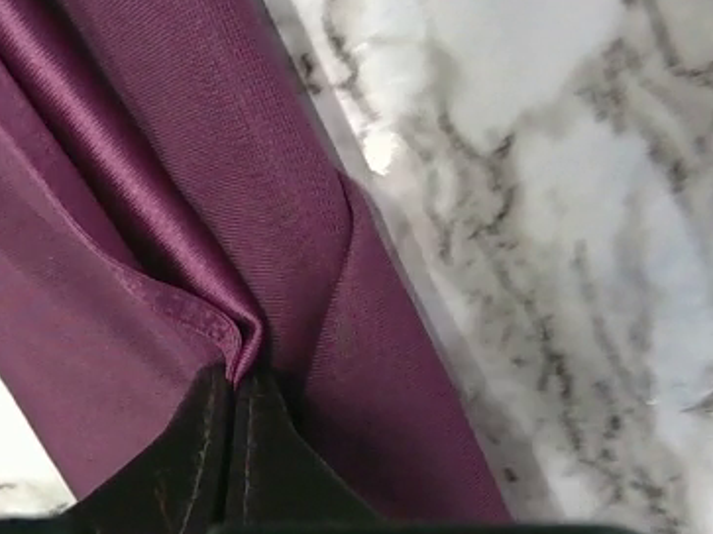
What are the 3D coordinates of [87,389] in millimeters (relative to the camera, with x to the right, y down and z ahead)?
(-58, 26, 159)

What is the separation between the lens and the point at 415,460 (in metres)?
0.139

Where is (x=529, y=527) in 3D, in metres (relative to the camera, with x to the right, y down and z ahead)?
(0.008, 0.012, 0.035)

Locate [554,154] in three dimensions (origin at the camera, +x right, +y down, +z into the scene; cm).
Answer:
(3.0, -1.7, 12.1)

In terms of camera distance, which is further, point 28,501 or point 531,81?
point 28,501

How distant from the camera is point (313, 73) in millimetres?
126

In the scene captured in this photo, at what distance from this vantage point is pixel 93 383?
0.158 meters

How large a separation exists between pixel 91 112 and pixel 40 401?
0.244 feet

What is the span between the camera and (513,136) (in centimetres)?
12.2

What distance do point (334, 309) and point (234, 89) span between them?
0.133 feet

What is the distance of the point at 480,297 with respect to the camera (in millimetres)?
133

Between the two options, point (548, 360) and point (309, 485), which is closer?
point (309, 485)

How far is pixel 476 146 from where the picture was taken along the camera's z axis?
0.124 metres

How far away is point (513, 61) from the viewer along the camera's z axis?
0.118 metres

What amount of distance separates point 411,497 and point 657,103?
7.8 centimetres

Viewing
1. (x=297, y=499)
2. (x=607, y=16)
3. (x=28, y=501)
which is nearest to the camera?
(x=297, y=499)

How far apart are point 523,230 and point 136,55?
0.230 feet

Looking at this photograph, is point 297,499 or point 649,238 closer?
point 297,499

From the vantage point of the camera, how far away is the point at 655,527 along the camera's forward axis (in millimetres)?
141

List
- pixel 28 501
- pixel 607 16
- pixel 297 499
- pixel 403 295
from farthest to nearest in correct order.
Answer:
pixel 28 501
pixel 403 295
pixel 607 16
pixel 297 499

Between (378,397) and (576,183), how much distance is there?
0.048m

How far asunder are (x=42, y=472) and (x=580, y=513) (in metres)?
0.126

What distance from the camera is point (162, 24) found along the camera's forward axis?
0.124m
